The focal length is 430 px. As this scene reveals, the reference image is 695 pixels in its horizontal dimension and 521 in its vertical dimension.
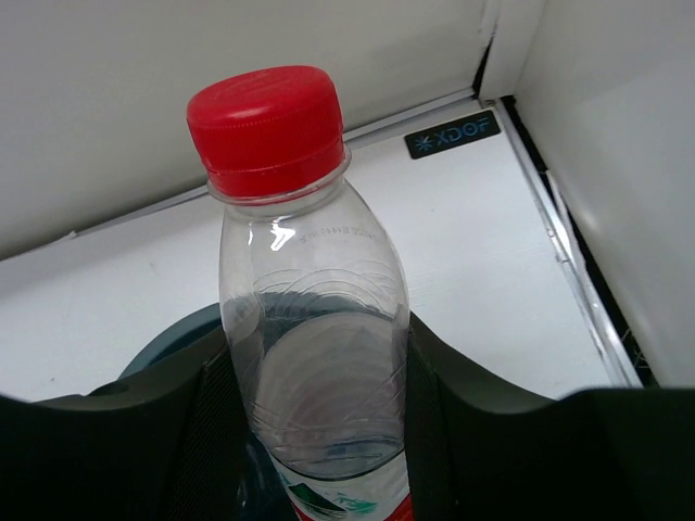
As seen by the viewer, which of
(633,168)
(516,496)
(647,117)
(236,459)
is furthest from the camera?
(633,168)

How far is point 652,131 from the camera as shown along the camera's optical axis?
35.2 cm

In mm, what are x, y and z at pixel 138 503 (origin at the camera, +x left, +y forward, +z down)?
(32, 65, 36)

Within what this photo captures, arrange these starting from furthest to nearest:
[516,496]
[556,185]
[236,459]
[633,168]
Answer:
[556,185]
[633,168]
[236,459]
[516,496]

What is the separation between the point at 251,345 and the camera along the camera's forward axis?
0.105 meters

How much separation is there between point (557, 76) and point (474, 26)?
107mm

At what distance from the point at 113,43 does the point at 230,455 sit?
0.355 metres

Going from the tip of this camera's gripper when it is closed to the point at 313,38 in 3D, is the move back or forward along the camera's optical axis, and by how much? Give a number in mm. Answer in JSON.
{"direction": "forward", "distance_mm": 236}

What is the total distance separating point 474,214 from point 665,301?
20.1 centimetres

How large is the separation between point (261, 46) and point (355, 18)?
0.088 metres

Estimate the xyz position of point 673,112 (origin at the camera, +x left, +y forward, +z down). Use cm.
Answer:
(-25.1, 32.4, -11.9)

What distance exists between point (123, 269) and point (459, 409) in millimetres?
539

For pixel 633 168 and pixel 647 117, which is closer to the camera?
pixel 647 117

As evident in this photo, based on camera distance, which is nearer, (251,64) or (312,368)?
(312,368)

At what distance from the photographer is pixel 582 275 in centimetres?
45.6

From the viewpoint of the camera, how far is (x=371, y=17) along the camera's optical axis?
1.258 feet

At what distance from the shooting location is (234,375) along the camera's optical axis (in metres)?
0.106

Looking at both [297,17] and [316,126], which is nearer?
[316,126]

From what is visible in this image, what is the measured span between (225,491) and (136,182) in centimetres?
48.9

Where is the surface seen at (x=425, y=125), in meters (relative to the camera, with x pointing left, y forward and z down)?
(-0.095, 0.522, -0.174)

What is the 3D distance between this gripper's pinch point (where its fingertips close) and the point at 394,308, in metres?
0.040

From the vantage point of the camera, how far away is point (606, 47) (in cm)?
36.8

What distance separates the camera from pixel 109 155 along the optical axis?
449mm

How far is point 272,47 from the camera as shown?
0.381m

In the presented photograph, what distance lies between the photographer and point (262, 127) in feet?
0.266

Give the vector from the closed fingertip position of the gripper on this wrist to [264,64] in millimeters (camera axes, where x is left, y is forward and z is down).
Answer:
(72, 248, -207)

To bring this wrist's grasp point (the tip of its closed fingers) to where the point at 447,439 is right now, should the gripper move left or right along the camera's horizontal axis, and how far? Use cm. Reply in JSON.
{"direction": "right", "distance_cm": 2.2}
